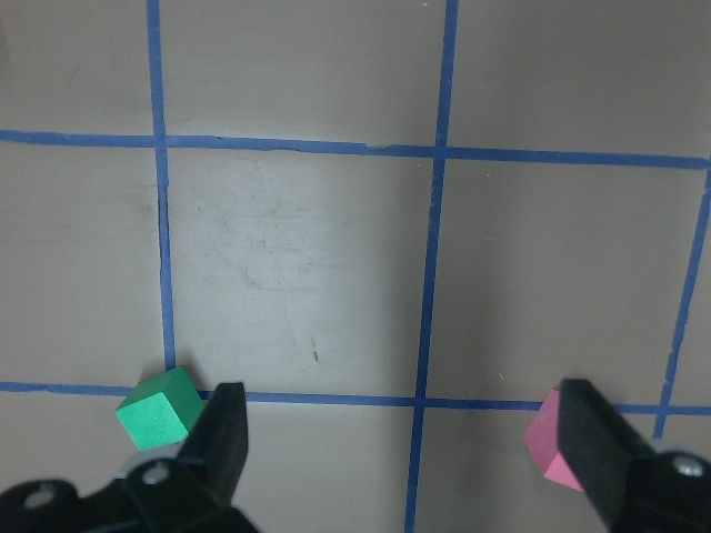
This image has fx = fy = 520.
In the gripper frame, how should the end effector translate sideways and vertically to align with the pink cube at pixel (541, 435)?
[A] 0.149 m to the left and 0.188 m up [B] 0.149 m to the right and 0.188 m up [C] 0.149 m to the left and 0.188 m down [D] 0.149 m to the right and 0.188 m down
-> [D] 0.149 m to the right and 0.188 m down
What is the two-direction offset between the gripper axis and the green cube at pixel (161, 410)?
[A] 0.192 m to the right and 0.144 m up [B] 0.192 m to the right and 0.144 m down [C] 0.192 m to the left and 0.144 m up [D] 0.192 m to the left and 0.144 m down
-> [D] 0.192 m to the left and 0.144 m down
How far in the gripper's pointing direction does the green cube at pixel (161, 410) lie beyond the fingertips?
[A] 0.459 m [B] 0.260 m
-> [B] 0.260 m
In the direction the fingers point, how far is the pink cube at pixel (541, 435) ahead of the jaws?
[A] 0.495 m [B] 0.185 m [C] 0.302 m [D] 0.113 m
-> [C] 0.302 m
